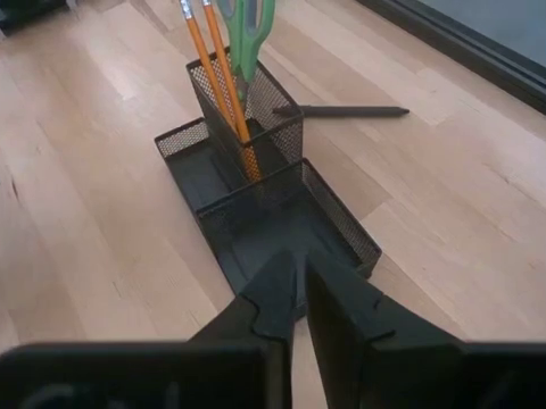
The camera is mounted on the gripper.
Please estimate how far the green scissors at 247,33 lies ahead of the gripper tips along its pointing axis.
0.238 m forward.
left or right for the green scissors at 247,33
Pretty sure it's left.
